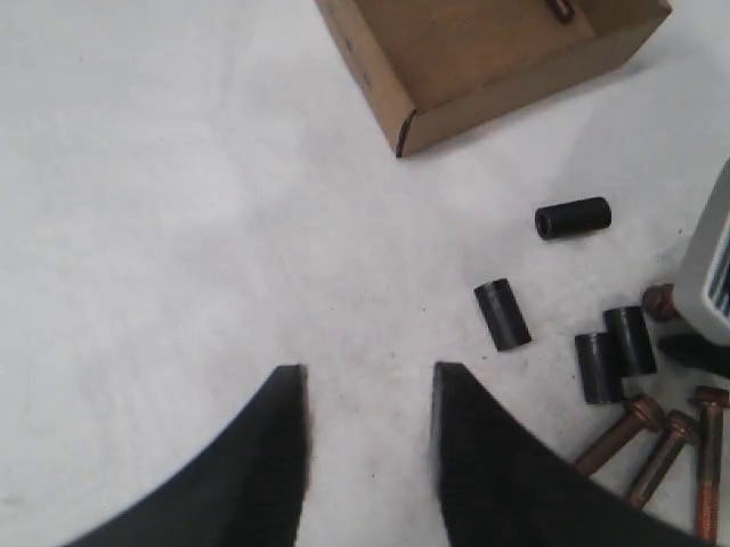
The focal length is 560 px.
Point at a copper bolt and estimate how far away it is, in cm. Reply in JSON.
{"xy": [645, 415], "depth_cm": 26.0}
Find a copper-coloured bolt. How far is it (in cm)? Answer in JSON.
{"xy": [657, 301], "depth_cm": 27.3}
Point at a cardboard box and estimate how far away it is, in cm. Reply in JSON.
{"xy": [439, 67], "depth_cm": 31.1}
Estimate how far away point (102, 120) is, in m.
0.29
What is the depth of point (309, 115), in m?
0.30
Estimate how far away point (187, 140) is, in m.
0.29
